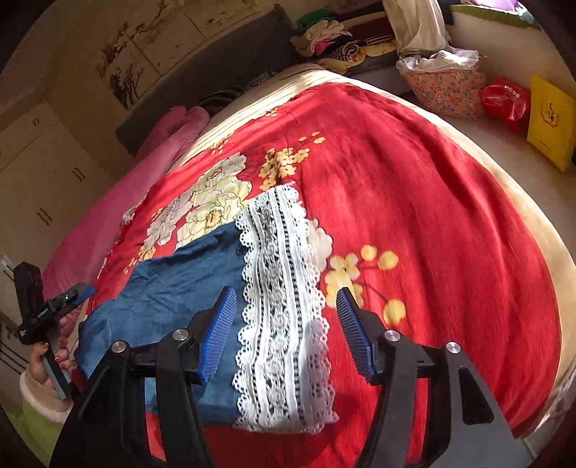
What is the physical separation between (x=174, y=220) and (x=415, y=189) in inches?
15.64

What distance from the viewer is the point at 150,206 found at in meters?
0.594

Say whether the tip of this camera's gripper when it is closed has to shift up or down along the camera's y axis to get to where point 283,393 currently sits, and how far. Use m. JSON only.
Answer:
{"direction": "down", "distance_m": 0.062}

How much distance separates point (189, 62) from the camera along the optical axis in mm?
1436

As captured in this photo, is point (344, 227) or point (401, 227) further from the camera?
point (344, 227)

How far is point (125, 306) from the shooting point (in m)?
0.276

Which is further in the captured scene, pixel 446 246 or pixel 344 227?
pixel 344 227

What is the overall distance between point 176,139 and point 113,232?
565mm

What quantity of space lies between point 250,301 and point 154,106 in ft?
7.837

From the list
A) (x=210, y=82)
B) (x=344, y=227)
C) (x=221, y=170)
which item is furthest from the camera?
(x=210, y=82)

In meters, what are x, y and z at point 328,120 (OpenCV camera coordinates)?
(0.069, -0.189, 0.321)

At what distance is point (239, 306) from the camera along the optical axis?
179 mm

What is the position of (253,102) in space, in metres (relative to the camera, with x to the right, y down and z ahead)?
(-0.152, -0.632, 0.895)

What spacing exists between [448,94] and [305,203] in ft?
4.022

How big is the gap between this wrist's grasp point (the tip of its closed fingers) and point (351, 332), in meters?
0.048

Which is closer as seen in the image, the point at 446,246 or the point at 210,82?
the point at 446,246

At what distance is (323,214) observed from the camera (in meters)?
0.204

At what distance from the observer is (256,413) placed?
0.114 metres

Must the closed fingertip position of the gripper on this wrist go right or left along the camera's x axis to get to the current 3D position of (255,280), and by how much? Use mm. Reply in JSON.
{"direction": "left", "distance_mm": 27}

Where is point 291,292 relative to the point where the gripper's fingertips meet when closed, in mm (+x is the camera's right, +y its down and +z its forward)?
(3, 4, 27)

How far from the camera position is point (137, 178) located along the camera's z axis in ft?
2.530

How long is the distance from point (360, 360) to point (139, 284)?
333 millimetres

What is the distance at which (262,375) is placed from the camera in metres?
0.126

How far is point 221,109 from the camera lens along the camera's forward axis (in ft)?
4.576

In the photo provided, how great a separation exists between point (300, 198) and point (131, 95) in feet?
8.739

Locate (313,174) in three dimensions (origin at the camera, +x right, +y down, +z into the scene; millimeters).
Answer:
(31, -71, 245)

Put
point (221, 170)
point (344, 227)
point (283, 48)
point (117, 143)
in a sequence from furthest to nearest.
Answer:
point (117, 143) → point (283, 48) → point (221, 170) → point (344, 227)
